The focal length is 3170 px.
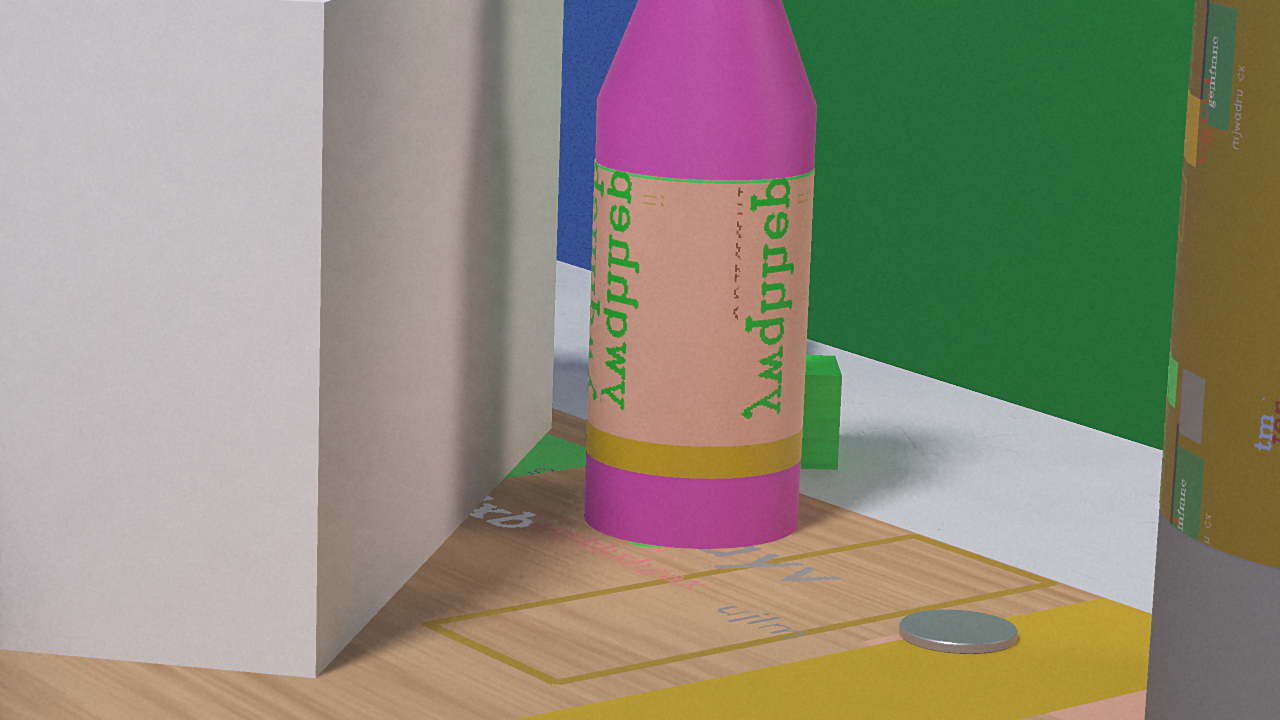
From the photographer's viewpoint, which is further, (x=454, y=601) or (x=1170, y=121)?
(x=1170, y=121)

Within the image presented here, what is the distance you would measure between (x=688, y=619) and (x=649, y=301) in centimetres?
7.4

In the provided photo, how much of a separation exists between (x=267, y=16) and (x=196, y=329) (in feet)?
0.186

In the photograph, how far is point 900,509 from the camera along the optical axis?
0.694m

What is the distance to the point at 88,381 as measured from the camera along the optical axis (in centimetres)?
55.9

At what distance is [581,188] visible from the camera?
3716mm

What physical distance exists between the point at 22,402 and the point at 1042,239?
61.7 centimetres

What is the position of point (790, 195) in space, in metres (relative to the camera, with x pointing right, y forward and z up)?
(0.031, 0.647, 0.034)

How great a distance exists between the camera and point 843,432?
2.504 ft

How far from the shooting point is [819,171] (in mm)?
1228

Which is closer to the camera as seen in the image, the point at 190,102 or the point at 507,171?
the point at 190,102

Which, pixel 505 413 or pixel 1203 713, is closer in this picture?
pixel 1203 713

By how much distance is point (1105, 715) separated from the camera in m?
0.557

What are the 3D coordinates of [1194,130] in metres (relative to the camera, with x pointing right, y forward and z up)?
(0.091, 0.520, 0.038)

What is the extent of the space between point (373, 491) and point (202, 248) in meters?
0.067

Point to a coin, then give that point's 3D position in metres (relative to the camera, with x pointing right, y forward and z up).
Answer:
(958,631), at (0.060, 0.596, -0.051)

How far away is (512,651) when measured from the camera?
0.582m

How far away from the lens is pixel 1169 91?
106.2 cm
